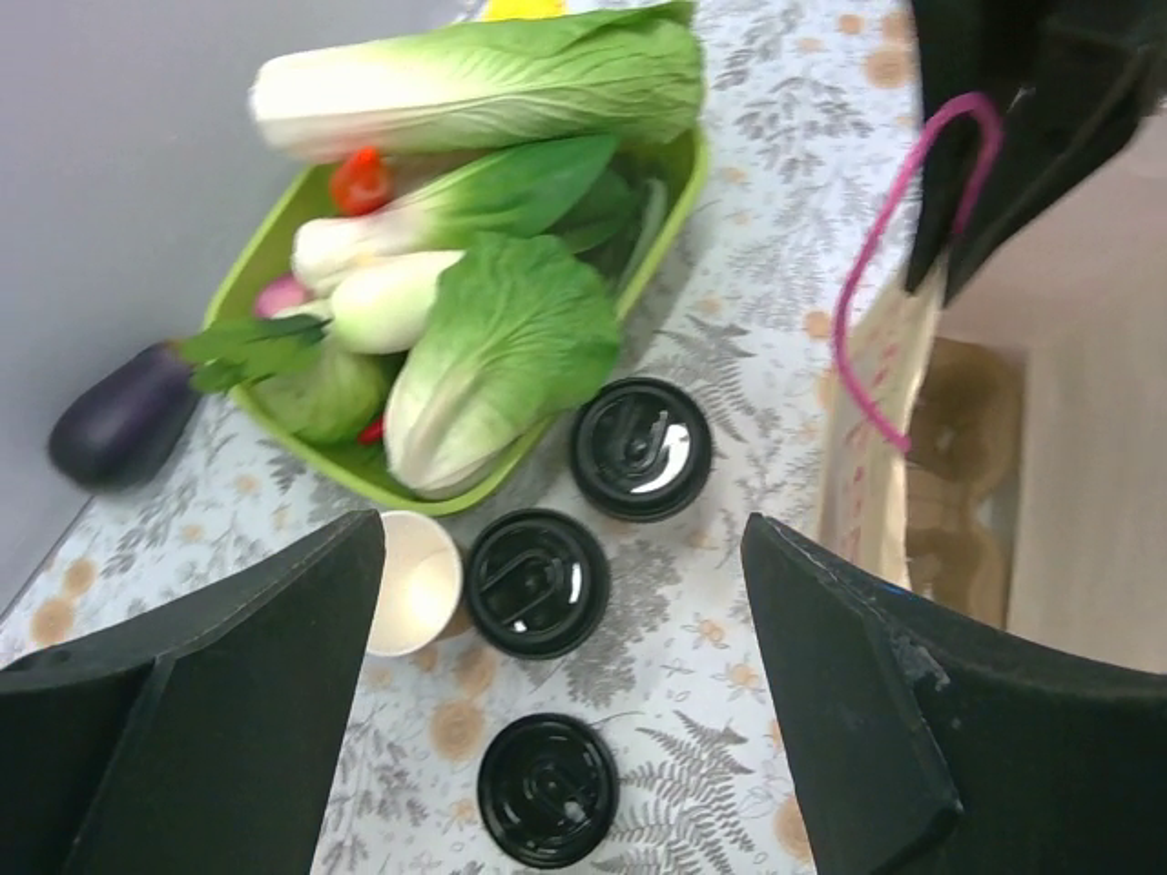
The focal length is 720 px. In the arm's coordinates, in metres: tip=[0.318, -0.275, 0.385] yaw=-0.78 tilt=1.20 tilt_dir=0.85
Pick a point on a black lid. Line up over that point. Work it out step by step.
Black lid: pixel (549, 779)
Spot straight below the gripper: (653, 633)
Error right in the picture ≈ -0.069 m
Error up in the picture ≈ -0.092 m
Picture right, in the arm's axes = (cos(yaw), sin(yaw)) = (cos(-0.78), sin(-0.78)) = (0.711, -0.703)
Picture up, in the arm's axes = (-sin(yaw), cos(yaw)) = (0.703, 0.711)
Move = error right × picture right + error up × picture up = -0.069 × (0.711, -0.703) + (-0.092) × (0.703, 0.711) = (-0.114, -0.017) m
Target = tip + move = (0.318, -0.275) + (-0.114, -0.017) = (0.204, -0.292) m
Distance to move = √((-0.114)² + (-0.017)²) = 0.115 m
Lined up before the move (within 0.02 m)? 0.115 ≥ 0.02, so no
